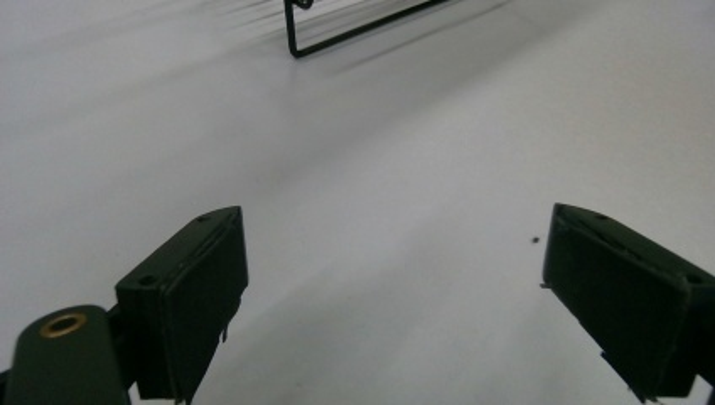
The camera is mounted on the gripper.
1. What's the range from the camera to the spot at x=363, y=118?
19 centimetres
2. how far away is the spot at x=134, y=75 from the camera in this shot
20 centimetres
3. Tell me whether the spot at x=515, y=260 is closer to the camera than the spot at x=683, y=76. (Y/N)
Y
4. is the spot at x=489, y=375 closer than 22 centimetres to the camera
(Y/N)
Y
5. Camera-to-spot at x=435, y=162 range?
18 centimetres
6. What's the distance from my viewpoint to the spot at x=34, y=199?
15 centimetres
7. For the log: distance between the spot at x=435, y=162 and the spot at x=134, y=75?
17 centimetres
